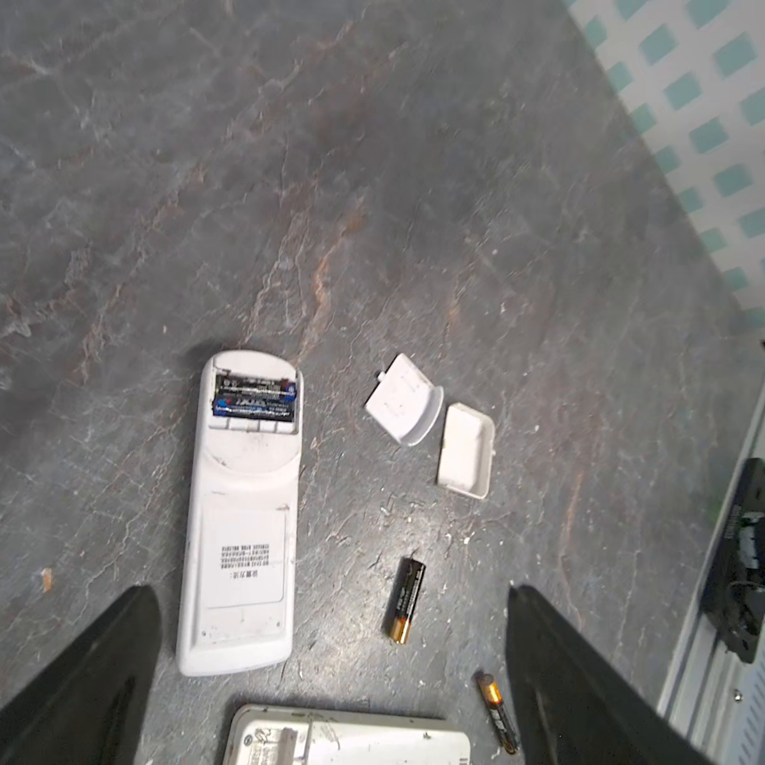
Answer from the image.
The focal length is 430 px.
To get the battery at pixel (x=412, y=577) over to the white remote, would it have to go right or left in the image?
Left.
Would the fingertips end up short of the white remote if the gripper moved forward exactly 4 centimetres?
Yes.
